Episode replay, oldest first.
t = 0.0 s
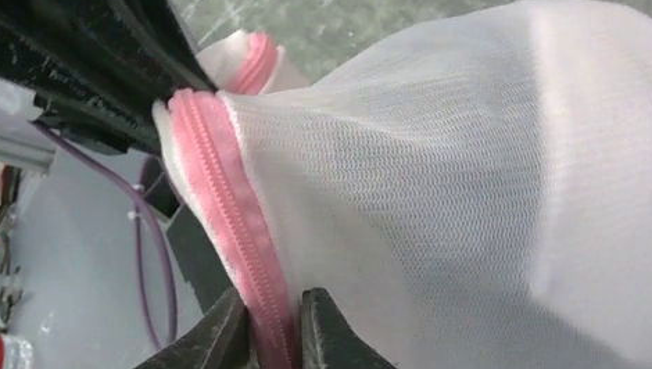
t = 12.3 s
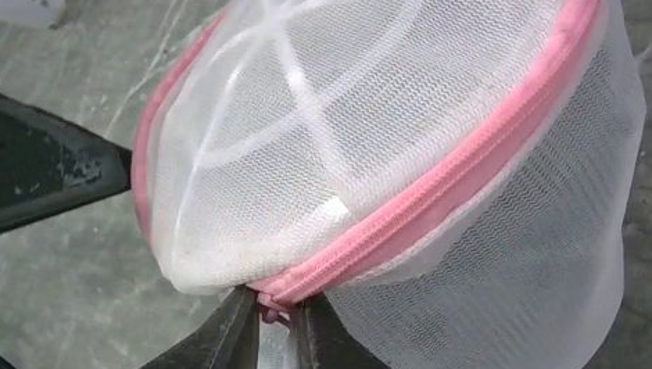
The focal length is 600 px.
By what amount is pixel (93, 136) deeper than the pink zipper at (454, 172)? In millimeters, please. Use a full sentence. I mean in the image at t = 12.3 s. The depth of pixel (93, 136) exceeds that of the pink zipper at (454, 172) by 62 millimetres.
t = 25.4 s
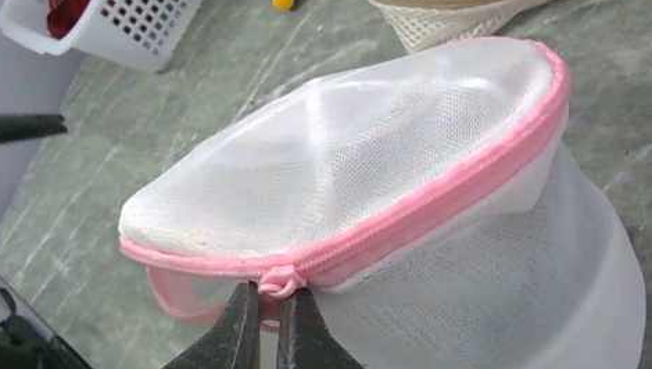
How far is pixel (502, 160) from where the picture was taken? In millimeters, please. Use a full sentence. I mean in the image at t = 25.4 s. The image puts pixel (502, 160) at a depth of 147 millimetres.
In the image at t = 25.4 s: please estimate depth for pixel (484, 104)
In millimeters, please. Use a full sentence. Looking through the camera, pixel (484, 104) is about 162 millimetres away.
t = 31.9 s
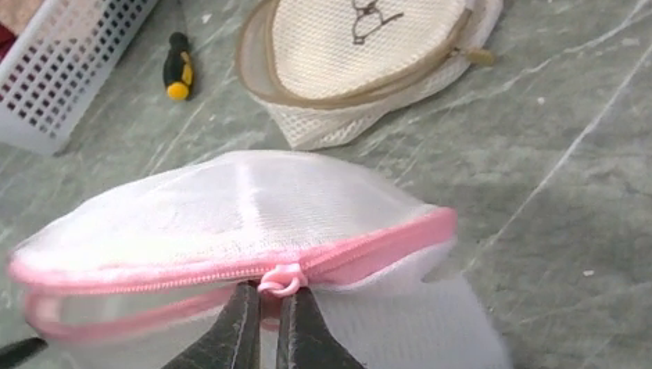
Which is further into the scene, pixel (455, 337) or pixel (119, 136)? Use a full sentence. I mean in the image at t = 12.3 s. Between pixel (455, 337) and pixel (119, 136), the one lying at greater depth is pixel (119, 136).
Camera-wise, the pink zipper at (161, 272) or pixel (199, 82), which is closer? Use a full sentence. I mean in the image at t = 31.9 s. Between the pink zipper at (161, 272) and pixel (199, 82), the one that comes first in depth is the pink zipper at (161, 272).
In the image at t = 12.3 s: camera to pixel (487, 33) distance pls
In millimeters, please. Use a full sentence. Pixel (487, 33) appears at a camera distance of 131 millimetres.
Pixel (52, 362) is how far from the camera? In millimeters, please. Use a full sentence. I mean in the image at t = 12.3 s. Pixel (52, 362) has a depth from the camera of 404 millimetres.
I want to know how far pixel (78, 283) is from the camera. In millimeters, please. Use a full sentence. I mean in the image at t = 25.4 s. Seen from the camera, pixel (78, 283) lies at a depth of 544 millimetres.
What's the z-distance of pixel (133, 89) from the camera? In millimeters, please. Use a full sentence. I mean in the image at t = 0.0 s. From the look of it, pixel (133, 89) is 150 millimetres from the camera.
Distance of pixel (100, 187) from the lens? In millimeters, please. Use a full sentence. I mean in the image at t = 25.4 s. Pixel (100, 187) has a depth from the camera of 593 millimetres.
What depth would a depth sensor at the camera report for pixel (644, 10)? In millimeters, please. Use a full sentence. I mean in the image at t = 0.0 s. The camera sees pixel (644, 10) at a depth of 306 millimetres.
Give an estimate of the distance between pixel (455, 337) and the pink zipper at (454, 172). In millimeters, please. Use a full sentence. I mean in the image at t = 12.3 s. From pixel (455, 337) to the pink zipper at (454, 172) it is 55 millimetres.
